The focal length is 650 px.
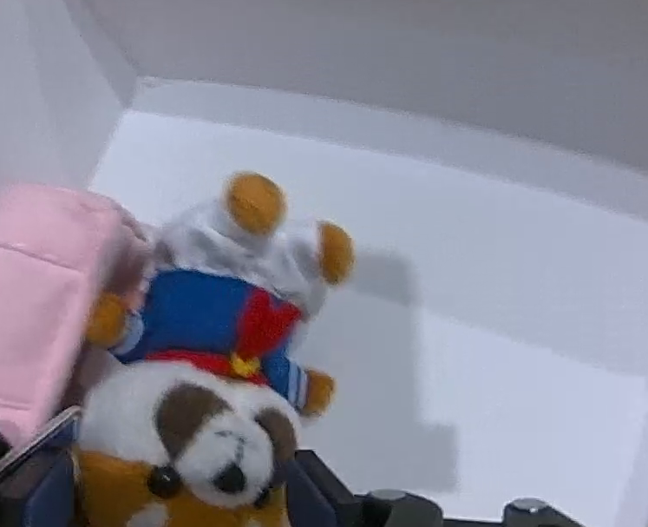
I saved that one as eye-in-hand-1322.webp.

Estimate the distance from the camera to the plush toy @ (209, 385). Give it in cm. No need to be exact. 13 centimetres
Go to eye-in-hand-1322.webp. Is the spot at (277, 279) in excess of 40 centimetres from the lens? No
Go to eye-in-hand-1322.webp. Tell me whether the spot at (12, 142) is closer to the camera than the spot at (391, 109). Yes
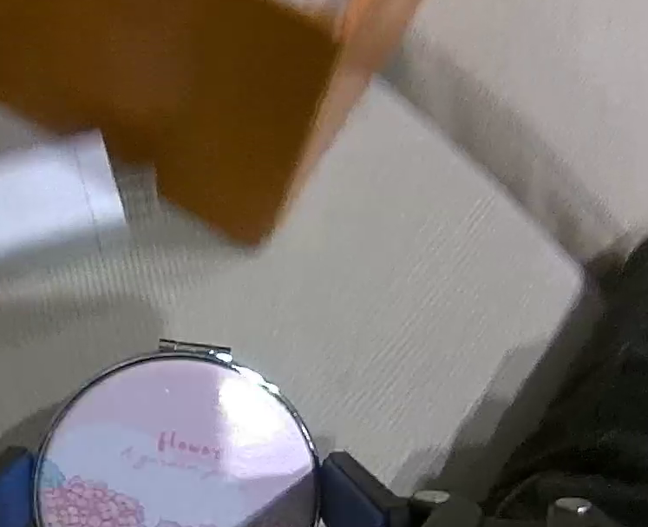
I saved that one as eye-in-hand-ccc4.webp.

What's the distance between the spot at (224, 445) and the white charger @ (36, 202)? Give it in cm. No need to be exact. 11 centimetres
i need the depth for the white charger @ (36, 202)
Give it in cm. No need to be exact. 19 centimetres
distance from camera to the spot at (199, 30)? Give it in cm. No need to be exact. 15 centimetres
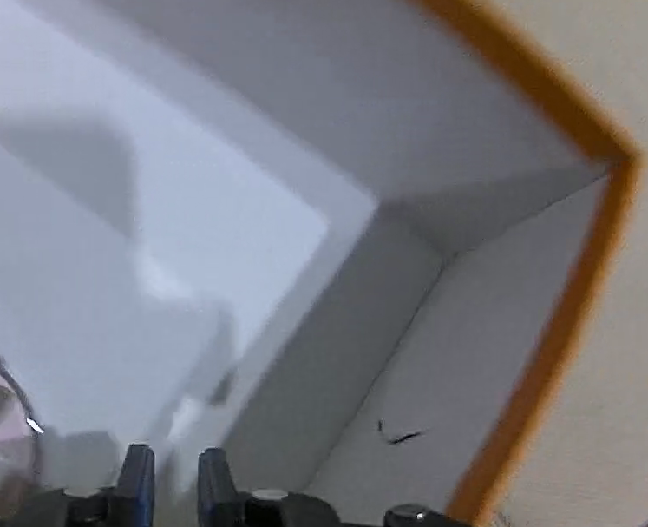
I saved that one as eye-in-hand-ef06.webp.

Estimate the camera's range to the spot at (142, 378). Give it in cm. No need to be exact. 21 centimetres
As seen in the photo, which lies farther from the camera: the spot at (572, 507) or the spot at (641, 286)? The spot at (641, 286)
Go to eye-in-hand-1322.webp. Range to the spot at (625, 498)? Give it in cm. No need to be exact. 16 centimetres
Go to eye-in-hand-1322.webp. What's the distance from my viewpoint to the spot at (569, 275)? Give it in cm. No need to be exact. 19 centimetres
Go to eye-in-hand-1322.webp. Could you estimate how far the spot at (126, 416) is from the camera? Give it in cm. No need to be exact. 12 centimetres
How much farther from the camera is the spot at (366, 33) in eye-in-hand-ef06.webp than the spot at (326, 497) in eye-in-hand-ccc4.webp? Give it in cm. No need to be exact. 7 centimetres
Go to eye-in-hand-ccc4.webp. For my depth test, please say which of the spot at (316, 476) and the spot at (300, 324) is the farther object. The spot at (300, 324)
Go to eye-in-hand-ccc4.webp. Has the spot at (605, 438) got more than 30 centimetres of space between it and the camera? No
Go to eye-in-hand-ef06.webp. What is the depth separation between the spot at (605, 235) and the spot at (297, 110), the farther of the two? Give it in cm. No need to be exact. 7 centimetres
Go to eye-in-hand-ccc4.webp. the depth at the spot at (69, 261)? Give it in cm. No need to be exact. 22 centimetres
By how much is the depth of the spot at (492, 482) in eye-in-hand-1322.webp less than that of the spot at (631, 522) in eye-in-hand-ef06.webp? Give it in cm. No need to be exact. 11 centimetres
